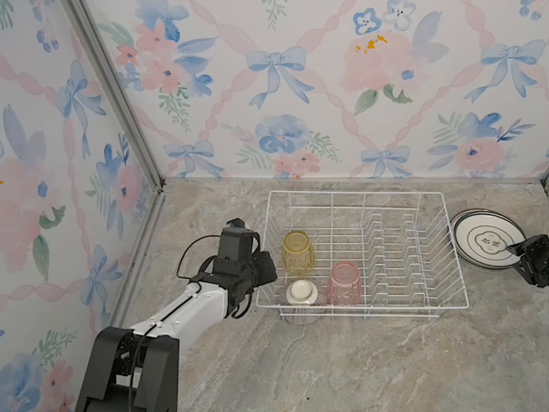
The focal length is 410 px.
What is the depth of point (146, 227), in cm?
118.2
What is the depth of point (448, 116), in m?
1.10
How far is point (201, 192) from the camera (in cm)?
120.9
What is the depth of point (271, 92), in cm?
104.3
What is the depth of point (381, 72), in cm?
100.0
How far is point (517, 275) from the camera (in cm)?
101.6
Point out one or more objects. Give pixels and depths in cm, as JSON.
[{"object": "pink ribbed glass cup", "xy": [345, 285], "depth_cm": 87.6}, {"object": "yellow ribbed glass cup", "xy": [298, 257], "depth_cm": 94.6}, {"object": "small white ceramic bowl", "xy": [299, 291], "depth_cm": 90.9}, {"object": "white wire dish rack", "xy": [348, 255], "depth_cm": 106.3}]
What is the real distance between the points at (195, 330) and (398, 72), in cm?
77.1
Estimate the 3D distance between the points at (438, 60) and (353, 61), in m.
0.20
